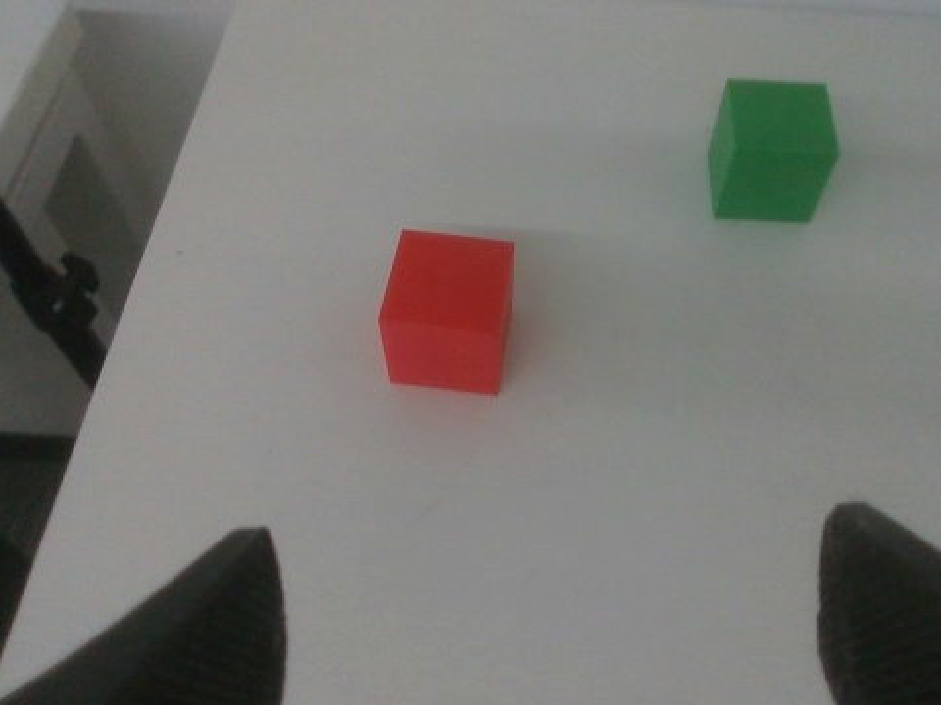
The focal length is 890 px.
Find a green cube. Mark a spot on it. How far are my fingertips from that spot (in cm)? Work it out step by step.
Where the fingertips would meet: at (560, 583), depth ~ 11.9 cm
Green cube: at (773, 149), depth ~ 43.0 cm
Ahead = object depth - fingertip depth = 43.0 - 11.9 = 31.1 cm
Right of the fingertips ~ 11.3 cm
Down from the fingertips ~ -12.9 cm
Distance = sqrt(ahead**2 + right**2 + down**2) = sqrt(31.1**2 + 11.3**2 + (-12.9)**2) = 35.5 cm
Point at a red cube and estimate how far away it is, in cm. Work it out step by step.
Location: (447, 312)
Opposite edges: (436, 386), (454, 236)
Size in pixels = sqrt((454 - 436)**2 + (386 - 236)**2) = 151 px
True size ~ 6.8 cm
Depth = focal length * true size / size in pixels = 890 * 6.8 / 151 = 40.1 cm
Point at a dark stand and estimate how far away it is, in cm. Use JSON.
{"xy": [22, 265], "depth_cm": 47.7}
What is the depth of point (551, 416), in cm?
40.3
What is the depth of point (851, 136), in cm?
51.5
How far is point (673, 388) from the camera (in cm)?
41.3
